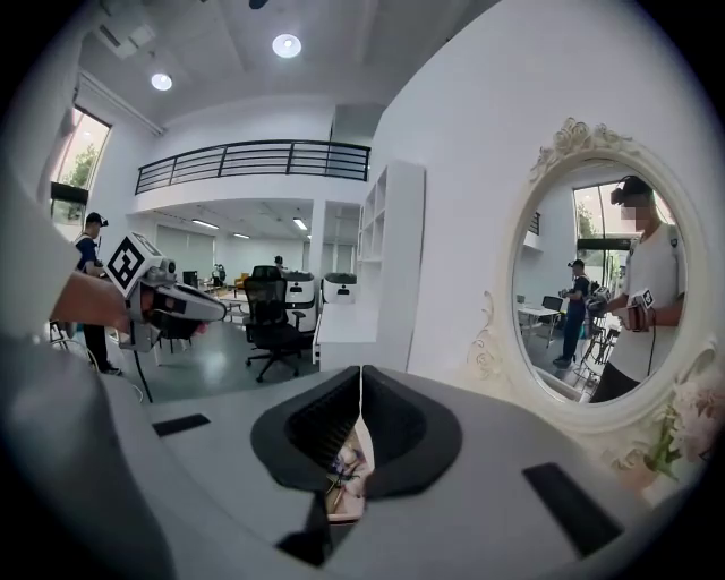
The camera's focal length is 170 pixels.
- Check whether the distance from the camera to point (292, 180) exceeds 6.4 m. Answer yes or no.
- No
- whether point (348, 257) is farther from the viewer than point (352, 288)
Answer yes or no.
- Yes
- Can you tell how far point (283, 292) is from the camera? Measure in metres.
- Approximately 2.10 m
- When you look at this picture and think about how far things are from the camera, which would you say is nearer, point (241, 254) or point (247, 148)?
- Point (247, 148)
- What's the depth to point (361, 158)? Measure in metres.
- Approximately 3.21 m
